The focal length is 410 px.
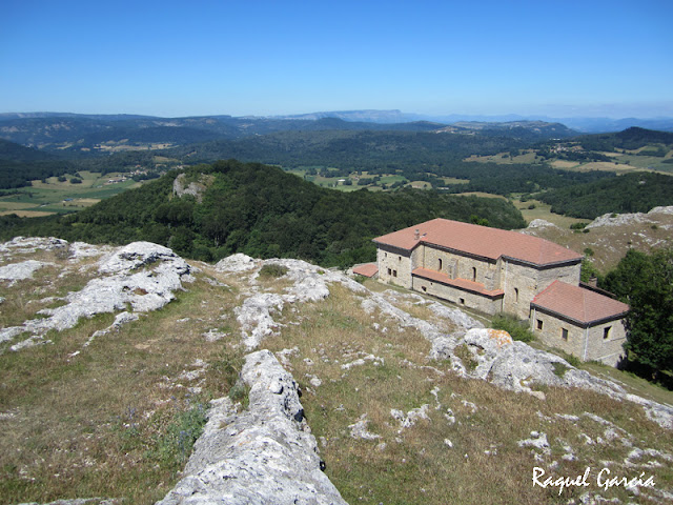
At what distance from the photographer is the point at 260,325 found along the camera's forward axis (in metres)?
17.7

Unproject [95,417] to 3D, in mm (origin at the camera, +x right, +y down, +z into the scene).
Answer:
(-6092, 4154, 10344)

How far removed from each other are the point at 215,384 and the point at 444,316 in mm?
18044

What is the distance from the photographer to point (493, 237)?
117 ft

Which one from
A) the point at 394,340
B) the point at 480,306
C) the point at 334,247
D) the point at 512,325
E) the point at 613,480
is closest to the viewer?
the point at 613,480

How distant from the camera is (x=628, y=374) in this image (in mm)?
28578

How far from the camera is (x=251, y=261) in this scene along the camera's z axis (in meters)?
31.9

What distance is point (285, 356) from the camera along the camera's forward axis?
15.4m

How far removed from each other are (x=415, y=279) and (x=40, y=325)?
1202 inches

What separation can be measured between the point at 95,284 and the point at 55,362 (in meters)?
6.86

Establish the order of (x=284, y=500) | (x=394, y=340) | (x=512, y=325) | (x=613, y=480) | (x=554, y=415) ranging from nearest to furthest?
1. (x=284, y=500)
2. (x=613, y=480)
3. (x=554, y=415)
4. (x=394, y=340)
5. (x=512, y=325)

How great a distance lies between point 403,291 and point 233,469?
32.5 m

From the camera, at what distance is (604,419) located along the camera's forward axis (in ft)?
42.3

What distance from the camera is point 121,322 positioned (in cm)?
1664

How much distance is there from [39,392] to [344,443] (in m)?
8.68

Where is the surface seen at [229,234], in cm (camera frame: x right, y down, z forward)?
(-1976, -341, 7588)

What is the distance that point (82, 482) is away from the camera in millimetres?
8148

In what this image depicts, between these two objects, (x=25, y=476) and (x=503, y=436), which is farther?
(x=503, y=436)

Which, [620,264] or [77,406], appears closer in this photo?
[77,406]

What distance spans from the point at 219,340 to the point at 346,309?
7.74 metres

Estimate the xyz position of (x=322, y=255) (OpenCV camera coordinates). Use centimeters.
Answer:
(-256, 47, 7388)

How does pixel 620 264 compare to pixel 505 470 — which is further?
pixel 620 264

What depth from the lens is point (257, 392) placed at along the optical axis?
11141 millimetres
